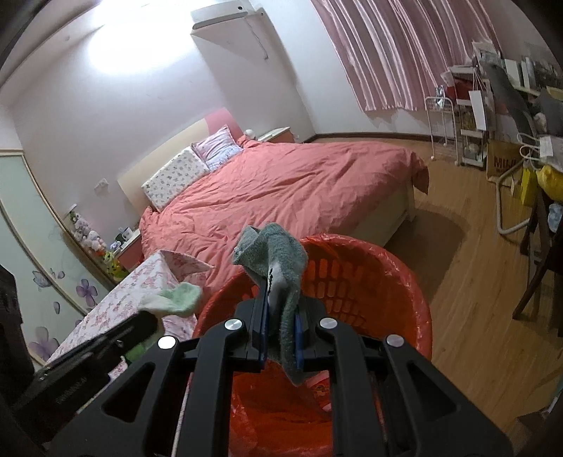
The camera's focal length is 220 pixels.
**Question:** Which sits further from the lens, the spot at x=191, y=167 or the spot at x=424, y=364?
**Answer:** the spot at x=191, y=167

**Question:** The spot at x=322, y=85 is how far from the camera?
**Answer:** 224.3cm

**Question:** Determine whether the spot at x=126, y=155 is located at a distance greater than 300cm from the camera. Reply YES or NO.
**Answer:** NO

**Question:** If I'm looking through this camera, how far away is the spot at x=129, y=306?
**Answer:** 34.1cm

